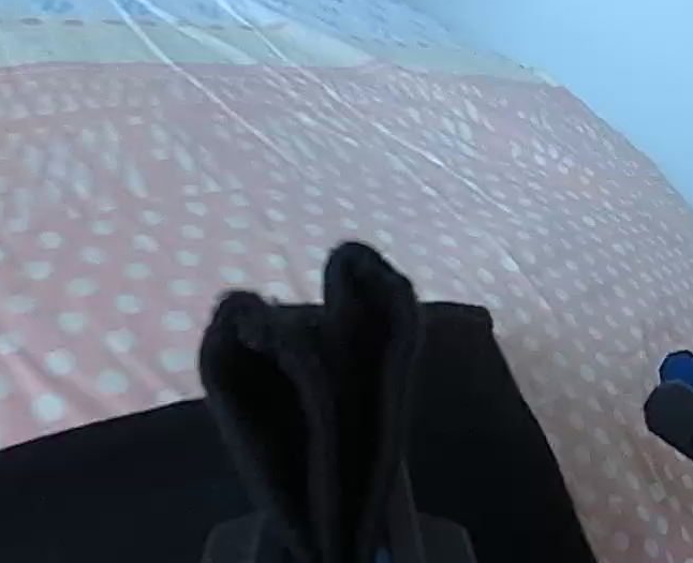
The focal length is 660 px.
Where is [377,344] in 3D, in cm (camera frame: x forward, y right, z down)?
(10.2, 0.5, 1.0)

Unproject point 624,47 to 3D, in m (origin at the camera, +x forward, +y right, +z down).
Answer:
(1.347, 0.639, -0.540)

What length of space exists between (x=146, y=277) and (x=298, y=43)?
0.342 meters

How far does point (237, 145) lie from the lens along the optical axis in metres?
0.361

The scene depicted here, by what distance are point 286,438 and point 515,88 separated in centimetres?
65.5

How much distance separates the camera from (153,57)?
411 millimetres

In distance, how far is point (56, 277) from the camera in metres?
0.234

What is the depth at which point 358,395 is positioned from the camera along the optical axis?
0.100 metres

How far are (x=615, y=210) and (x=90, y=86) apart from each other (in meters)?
0.413

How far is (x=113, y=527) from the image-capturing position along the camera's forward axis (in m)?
0.167

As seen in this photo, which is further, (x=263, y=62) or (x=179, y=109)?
(x=263, y=62)

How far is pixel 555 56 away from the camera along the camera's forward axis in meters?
1.468

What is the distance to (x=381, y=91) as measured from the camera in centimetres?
51.0

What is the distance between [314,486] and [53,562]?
0.106 metres

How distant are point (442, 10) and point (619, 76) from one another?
51.9 cm

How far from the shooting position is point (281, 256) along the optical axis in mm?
296

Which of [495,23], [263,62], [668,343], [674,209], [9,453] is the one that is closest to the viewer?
[9,453]

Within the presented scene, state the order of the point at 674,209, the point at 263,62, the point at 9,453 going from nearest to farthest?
the point at 9,453
the point at 263,62
the point at 674,209

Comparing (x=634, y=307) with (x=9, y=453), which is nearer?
(x=9, y=453)

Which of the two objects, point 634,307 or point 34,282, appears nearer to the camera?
point 34,282

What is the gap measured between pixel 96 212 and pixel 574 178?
396 millimetres

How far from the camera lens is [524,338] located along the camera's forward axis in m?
0.329

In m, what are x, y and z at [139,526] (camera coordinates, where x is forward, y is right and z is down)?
(0.170, -0.058, 0.069)
